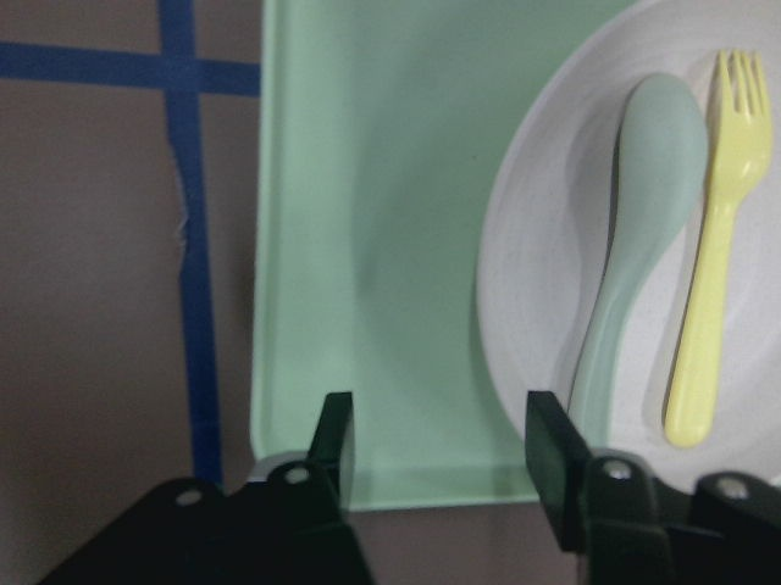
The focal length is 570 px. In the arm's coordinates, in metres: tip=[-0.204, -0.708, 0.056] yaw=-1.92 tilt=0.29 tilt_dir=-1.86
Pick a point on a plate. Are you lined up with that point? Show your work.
Plate: at (536, 244)
Where the gripper would land: (396, 374)
Offset right in the image ≈ 0.048 m
Offset up in the image ≈ 0.046 m
Image right, in the arm's axes = (cos(yaw), sin(yaw)) = (cos(-1.92), sin(-1.92)) = (-0.342, -0.940)
Image up, in the arm's axes = (-sin(yaw), cos(yaw)) = (0.940, -0.342)
Move = offset right * image right + offset up * image up = 0.048 * (-0.342, -0.940) + 0.046 * (0.940, -0.342) = (0.027, -0.061) m
Target = tip + move = (-0.204, -0.708) + (0.027, -0.061) = (-0.177, -0.769) m
Distance to move = sqrt(0.027^2 + (-0.061)^2) = 0.067 m
Lined up (within 0.02 m)? 0.067 >= 0.02, so no
